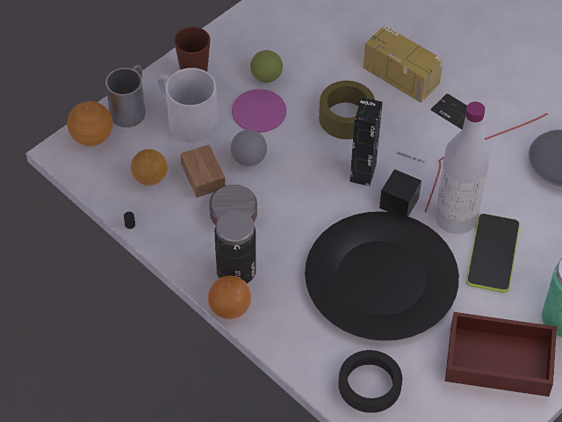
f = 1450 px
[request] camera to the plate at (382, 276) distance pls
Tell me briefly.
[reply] Roughly 2.52 m.
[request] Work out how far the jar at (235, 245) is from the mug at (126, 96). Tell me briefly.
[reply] ~0.41 m
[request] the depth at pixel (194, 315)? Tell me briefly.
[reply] 3.25 m or so.
